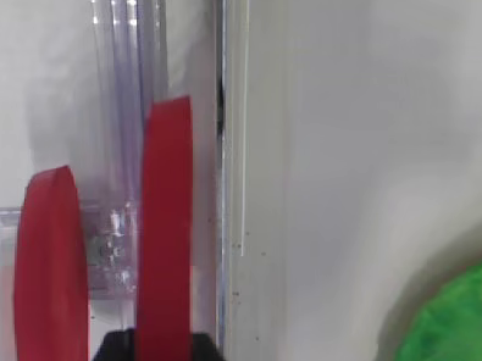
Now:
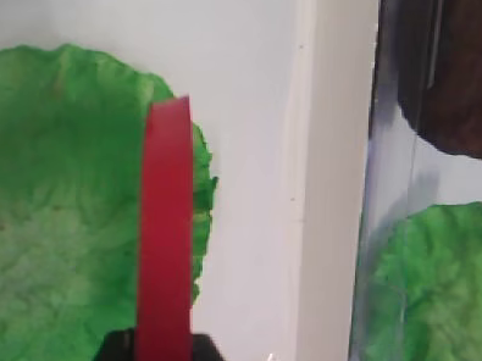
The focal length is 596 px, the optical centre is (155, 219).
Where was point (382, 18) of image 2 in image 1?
out of view
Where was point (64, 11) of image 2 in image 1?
out of view
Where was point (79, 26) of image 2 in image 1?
out of view
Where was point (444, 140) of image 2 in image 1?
out of view
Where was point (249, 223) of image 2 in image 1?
out of view
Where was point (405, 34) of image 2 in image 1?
out of view
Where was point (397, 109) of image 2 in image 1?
out of view
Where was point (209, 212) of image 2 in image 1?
out of view
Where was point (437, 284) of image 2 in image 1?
out of view
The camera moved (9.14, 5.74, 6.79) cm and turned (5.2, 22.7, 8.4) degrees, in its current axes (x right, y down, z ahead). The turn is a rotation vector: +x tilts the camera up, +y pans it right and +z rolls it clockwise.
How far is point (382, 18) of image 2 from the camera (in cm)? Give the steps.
Match in image 1: out of view, so can't triangulate
Depth by eye ≈ 21.7 cm
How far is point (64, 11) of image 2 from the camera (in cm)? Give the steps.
Match in image 1: out of view, so can't triangulate
Depth by eye ≈ 18.7 cm
